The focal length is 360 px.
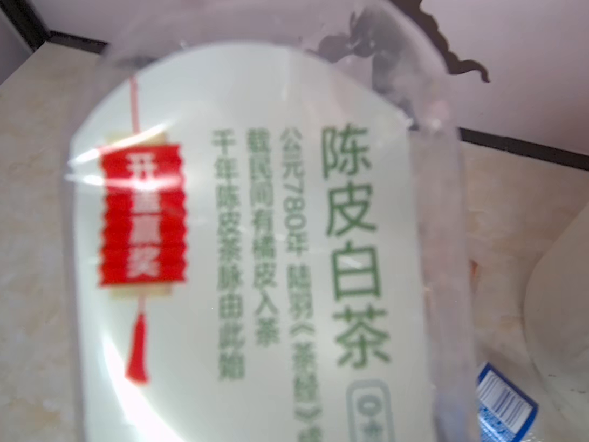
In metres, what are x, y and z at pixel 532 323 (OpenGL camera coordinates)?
(0.209, -0.084, -0.313)

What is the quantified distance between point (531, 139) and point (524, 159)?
0.187 feet

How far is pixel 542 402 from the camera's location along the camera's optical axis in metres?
0.30

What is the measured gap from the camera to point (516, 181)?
0.40 m

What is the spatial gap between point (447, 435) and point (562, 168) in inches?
18.34

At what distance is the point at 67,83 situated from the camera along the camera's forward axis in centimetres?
54.4

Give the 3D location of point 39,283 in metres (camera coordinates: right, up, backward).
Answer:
(-0.270, -0.061, -0.393)

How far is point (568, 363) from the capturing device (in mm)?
263

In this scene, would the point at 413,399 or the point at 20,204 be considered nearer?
the point at 413,399

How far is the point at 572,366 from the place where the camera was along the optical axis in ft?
0.85

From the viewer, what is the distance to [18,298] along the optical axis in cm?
38.7

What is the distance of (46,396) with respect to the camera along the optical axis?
0.34 meters

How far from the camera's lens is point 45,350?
0.36m

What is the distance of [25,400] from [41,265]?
12.9 cm

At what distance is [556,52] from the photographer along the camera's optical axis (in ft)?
1.22

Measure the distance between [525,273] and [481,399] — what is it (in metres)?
0.15

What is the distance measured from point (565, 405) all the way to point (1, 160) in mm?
662

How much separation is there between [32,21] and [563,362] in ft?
2.71

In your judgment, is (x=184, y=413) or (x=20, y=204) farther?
(x=20, y=204)

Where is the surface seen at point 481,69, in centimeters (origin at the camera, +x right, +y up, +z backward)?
(21.8, 16.5, -41.5)
